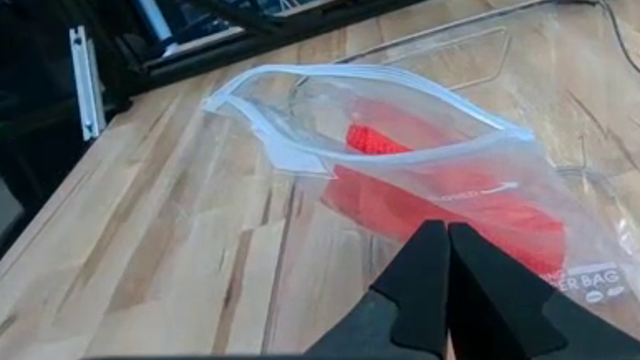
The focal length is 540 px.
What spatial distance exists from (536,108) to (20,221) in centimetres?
48.5

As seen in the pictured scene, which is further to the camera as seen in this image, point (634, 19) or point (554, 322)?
point (634, 19)

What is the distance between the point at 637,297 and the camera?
9.15 inches

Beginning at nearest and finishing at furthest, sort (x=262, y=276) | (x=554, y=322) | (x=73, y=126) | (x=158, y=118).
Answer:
(x=554, y=322), (x=262, y=276), (x=158, y=118), (x=73, y=126)

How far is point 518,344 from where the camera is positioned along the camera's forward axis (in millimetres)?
60

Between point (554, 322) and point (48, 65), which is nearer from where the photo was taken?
point (554, 322)

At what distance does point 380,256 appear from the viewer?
0.323 metres

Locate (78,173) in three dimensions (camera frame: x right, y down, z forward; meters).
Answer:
(-0.251, -0.008, 0.609)

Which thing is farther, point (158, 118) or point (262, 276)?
point (158, 118)

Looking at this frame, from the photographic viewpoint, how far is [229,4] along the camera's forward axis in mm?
722

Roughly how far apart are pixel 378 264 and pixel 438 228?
221 mm

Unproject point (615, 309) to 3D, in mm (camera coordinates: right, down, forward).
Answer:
(136, 60, 232)

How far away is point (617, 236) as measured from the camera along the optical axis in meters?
0.264

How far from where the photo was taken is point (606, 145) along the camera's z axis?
0.325 metres

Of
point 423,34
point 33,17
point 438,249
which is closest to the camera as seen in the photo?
point 438,249

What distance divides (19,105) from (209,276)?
2.091ft

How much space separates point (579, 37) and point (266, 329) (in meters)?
0.371

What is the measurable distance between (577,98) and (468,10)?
0.891ft

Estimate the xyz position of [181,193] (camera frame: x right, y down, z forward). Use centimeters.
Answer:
(-11.7, 1.1, 48.5)

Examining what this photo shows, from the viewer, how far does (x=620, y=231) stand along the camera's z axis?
0.873ft

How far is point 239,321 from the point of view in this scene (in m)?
0.325

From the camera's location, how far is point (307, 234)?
1.206ft

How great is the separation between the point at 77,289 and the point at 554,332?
0.415 meters
